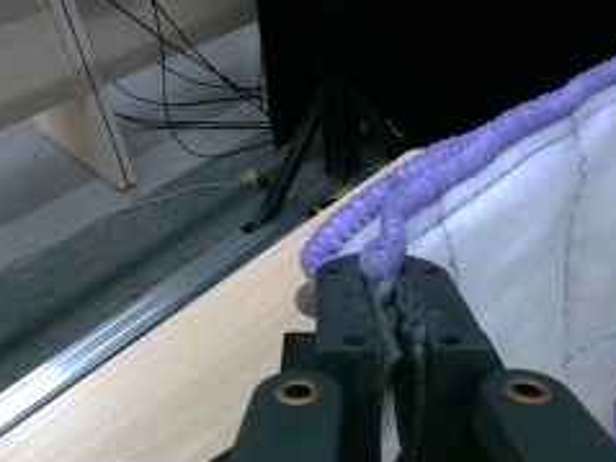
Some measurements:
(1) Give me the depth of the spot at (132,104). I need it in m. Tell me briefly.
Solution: 2.08 m or so.
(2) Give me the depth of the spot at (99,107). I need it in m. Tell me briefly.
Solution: 1.55 m or so.
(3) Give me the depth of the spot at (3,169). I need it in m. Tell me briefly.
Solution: 1.84 m or so.
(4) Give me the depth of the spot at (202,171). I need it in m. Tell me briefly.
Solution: 1.74 m or so.
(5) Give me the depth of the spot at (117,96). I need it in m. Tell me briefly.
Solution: 2.12 m or so.
